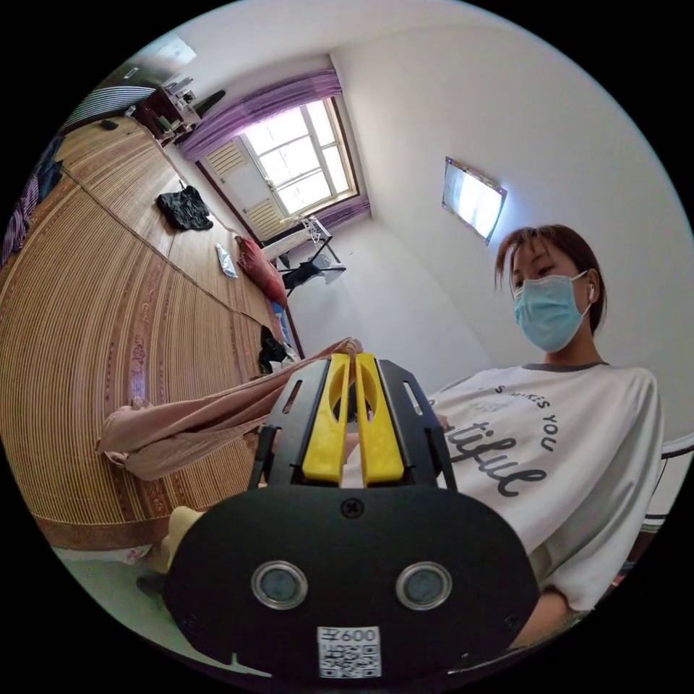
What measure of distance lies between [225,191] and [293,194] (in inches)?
69.95

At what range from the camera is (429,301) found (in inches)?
164.25

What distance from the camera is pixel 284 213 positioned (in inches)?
180.01

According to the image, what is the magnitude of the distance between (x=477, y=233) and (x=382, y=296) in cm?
257.2

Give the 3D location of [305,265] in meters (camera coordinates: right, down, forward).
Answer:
(-0.895, -1.736, 3.726)

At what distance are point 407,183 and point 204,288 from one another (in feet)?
13.056

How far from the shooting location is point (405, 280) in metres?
4.478

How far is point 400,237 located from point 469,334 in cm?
297.5

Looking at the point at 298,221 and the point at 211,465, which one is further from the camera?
the point at 298,221

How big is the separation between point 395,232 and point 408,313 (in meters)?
2.396

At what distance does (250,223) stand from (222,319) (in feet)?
16.053

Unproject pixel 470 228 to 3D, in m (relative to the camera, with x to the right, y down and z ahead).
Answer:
(1.716, -1.797, 2.277)

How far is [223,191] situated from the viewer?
10.860 ft

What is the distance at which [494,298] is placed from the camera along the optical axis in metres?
2.755

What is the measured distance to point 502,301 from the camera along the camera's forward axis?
2609 mm

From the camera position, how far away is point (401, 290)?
4435mm

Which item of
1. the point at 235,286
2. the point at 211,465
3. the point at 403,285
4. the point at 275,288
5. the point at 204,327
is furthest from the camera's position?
the point at 403,285

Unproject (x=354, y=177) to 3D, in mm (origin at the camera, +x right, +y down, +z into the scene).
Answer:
(98, -4681, 4207)

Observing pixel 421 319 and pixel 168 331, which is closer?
pixel 168 331

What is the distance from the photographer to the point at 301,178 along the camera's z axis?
402.6 cm

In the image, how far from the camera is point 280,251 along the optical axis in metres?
3.961

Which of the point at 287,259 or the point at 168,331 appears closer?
the point at 168,331

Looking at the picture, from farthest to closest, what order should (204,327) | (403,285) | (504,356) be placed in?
1. (403,285)
2. (504,356)
3. (204,327)
